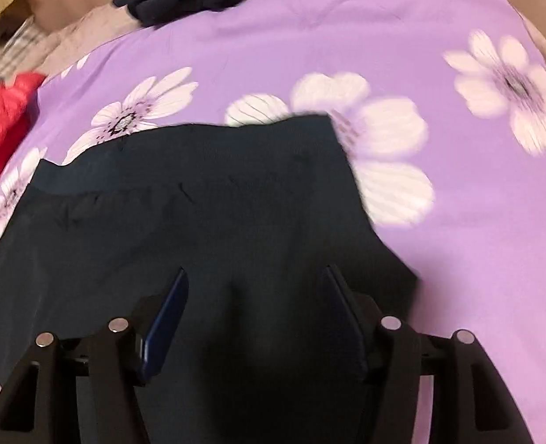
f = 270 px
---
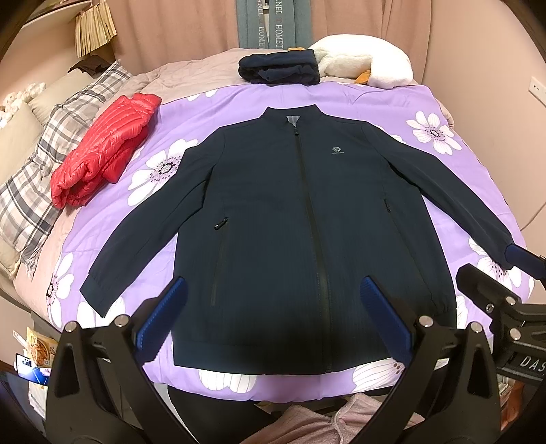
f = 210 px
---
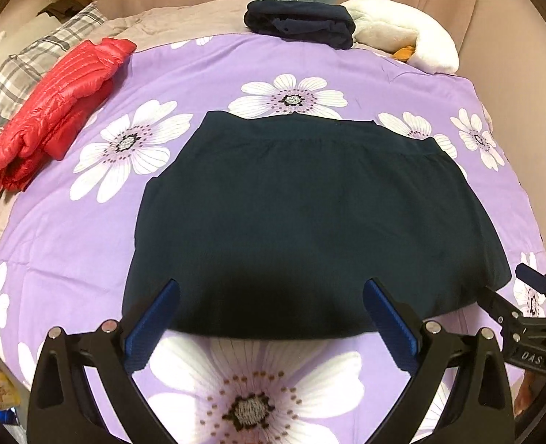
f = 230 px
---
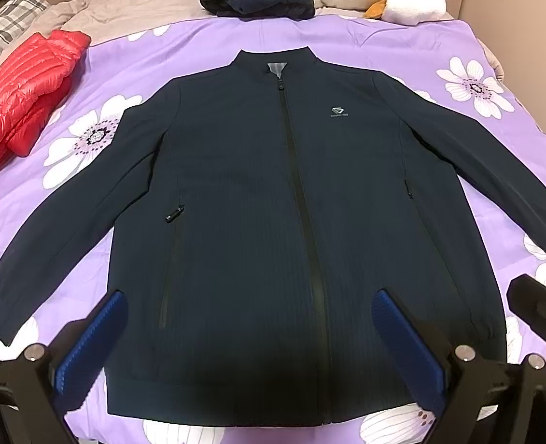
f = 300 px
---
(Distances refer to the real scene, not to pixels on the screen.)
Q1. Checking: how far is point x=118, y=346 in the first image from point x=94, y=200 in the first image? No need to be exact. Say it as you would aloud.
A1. Nine inches.

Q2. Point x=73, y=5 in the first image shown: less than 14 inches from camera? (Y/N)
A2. N.

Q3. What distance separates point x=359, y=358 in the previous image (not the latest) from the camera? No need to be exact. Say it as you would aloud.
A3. Eight inches.

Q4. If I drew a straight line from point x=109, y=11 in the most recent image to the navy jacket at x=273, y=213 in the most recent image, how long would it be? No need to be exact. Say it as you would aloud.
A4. Forty-two inches.

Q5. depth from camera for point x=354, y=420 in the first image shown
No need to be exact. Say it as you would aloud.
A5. Five inches.

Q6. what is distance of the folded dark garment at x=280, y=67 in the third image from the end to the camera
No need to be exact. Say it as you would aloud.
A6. Twenty-four inches.

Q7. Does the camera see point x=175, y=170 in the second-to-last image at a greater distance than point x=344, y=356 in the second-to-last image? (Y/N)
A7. Y.

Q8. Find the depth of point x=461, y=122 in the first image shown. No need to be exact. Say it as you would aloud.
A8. Nine inches.

